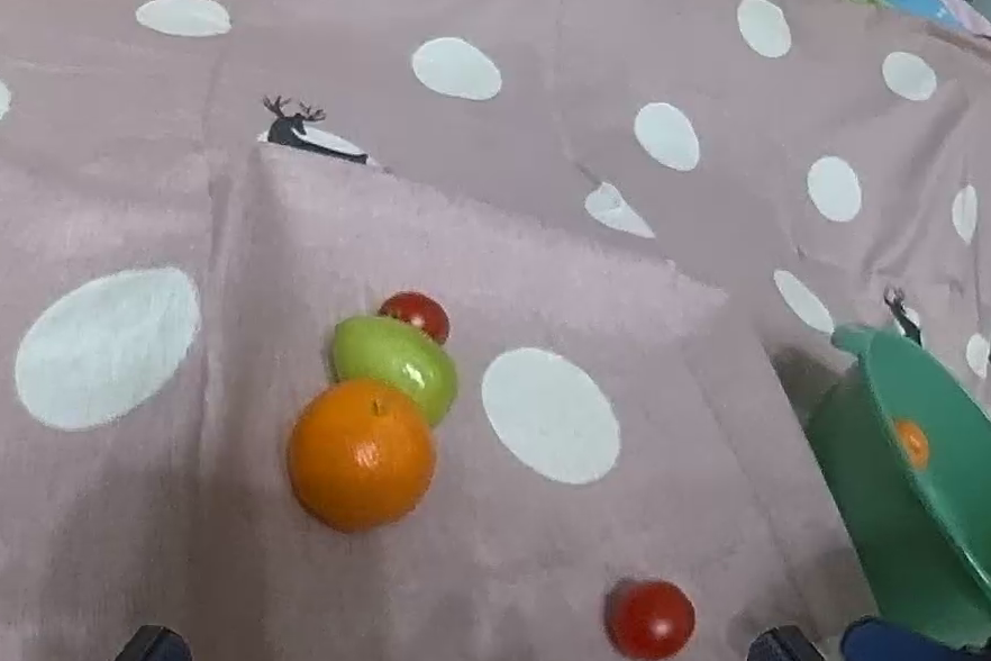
Is the claim 'the green bowl at (956, 545) is not on the left side of the photo' correct?
=> yes
The arm must reach the orange at (363, 443), starting from the red tomato at (649, 616); which direction across the image is that, left or right?
=> left
Trimming the image upward from its lower edge, which of the red tomato at (649, 616) or the green fruit at (375, 347) is the last to be trimmed off?
=> the green fruit
Which way should the green bowl at (956, 545) slide to get closer to the centre of the photo, right or left?
=> left
Starting at the green fruit at (375, 347) in the picture, which direction, right or left, leads horizontally to the red tomato at (649, 616)?
=> right
